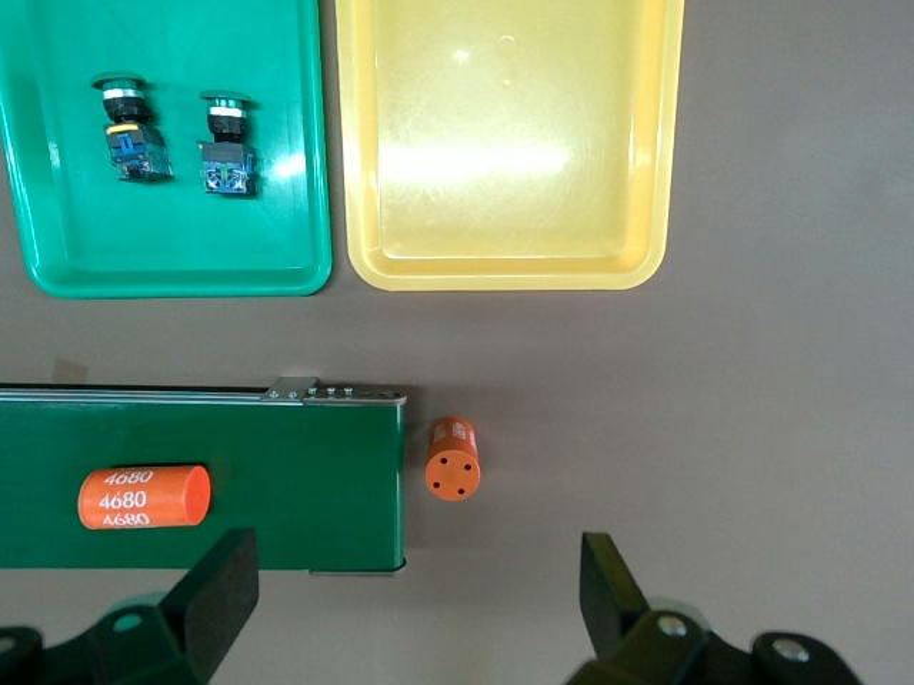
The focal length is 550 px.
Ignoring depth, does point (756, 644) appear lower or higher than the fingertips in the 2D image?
Lower.
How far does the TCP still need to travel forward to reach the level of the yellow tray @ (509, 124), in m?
0.321 metres.
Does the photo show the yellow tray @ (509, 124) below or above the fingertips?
Above.
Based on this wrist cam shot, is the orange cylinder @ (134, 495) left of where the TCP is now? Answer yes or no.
Yes.
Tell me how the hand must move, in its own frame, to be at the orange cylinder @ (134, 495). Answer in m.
Left by 0.238 metres / down by 0.086 metres / forward by 0.252 metres.
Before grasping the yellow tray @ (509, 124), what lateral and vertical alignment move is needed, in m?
Right by 0.054 metres / up by 0.207 metres.
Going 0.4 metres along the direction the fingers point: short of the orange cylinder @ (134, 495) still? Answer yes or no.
No.
